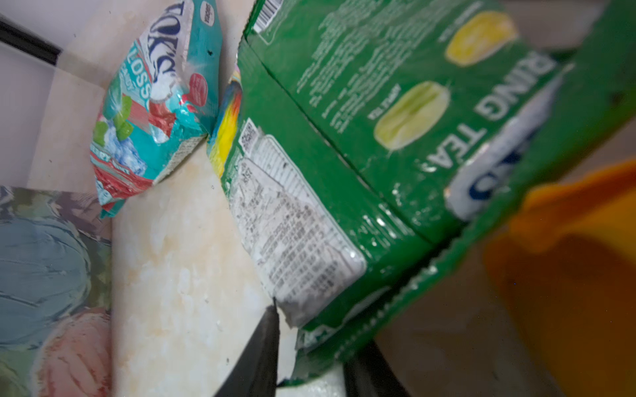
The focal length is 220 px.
[request] Tell me the width of the yellow-green snack located at [414, 114] in the real world. Answer in a sentence.
[reply] The yellow-green snack located at [414, 114] has a width of 0.4 inches.
[request] How much distance separates the camera from the yellow-green snack located at [414, 114]? Answer in a sentence.
[reply] From where the picture was taken, the yellow-green snack located at [414, 114] is about 2.2 inches away.
